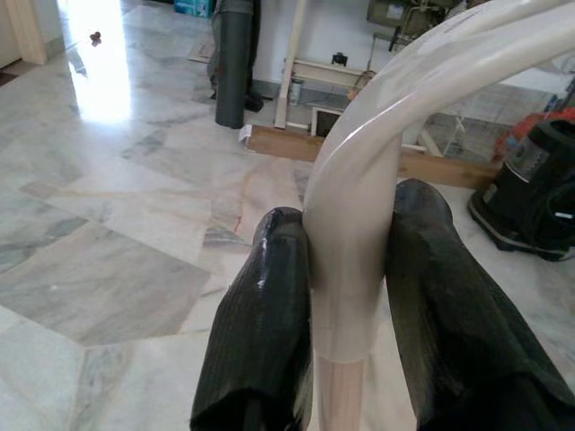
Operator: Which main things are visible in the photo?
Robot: The photo shows two black gripper fingers, a pale curved tube, a marble floor, a dark upright cylinder, a pale frame and a black appliance.
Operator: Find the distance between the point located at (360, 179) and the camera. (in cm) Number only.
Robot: 7.3
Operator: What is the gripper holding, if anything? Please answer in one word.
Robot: Tube
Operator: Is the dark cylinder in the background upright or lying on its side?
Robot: The dark cylinder is upright.
